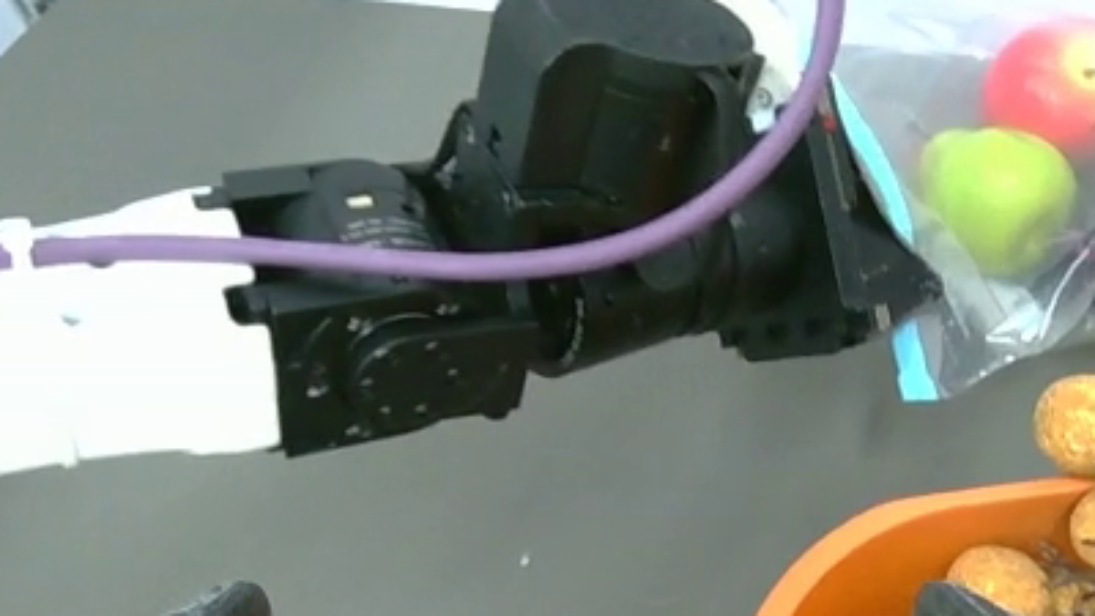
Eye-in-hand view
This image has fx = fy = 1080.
I need the green fruit seen at (1003, 187) at the orange bin seen at (830, 614). Do I move it left or right in the picture?
A) left
B) right
A
For the red apple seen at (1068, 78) to end up horizontally centred in the image, which way sideways does it need to move?
A) right
B) left
B
Is the green fruit seen at (1003, 187) supposed to come closer to the camera or go farther from the camera to get to the orange bin seen at (830, 614)?
A) farther
B) closer
B
Choose farther or closer: relative to the camera, which way must the orange bin seen at (830, 614) move to reach the red apple?
A) closer
B) farther
B
Where is the red apple vertically in the frame compared to the orange bin seen at (830, 614), up or down?
A) down
B) up
B
Quick one: the green fruit seen at (1003, 187) wider than 0.04 m?
A) Yes
B) No
A
Up or down in the image: which way must the green fruit seen at (1003, 187) move to reach the orange bin seen at (830, 614)?
A) down
B) up
A
